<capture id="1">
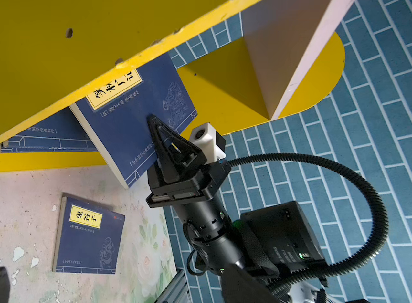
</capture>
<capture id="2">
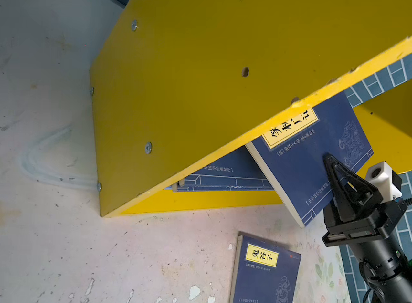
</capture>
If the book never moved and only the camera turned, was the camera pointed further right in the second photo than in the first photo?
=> No
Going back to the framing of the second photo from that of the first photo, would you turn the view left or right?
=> Left
